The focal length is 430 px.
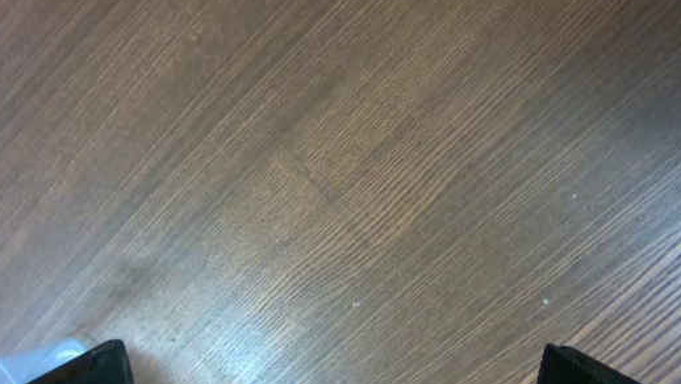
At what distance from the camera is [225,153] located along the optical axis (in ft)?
1.012

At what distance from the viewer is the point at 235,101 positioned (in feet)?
1.012

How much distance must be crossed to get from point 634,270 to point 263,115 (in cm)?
25.9

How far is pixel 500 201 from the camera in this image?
10.65 inches

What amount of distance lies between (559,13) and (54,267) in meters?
0.406

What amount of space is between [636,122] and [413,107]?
0.136m

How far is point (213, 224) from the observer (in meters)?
0.308

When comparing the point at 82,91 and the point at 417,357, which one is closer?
the point at 417,357

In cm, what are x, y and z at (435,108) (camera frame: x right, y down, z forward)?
(6.3, -5.5, 28.1)

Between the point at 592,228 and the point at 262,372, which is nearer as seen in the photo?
the point at 592,228

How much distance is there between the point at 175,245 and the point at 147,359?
8.9 cm

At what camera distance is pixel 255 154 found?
0.304 m

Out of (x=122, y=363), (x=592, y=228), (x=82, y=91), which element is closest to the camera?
(x=122, y=363)

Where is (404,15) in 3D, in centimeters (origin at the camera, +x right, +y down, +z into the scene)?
(4.3, -11.8, 28.7)

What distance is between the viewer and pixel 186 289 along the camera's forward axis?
310 millimetres

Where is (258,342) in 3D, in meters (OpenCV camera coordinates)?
(-0.058, 0.106, 0.298)

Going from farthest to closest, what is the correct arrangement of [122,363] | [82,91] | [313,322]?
[82,91] → [313,322] → [122,363]

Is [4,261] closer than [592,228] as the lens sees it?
No

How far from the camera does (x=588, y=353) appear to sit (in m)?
0.257

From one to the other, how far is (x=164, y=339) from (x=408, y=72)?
25.8 cm

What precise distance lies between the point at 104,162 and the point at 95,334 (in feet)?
0.434

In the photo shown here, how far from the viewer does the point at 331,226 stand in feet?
0.955

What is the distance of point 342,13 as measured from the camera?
296 mm
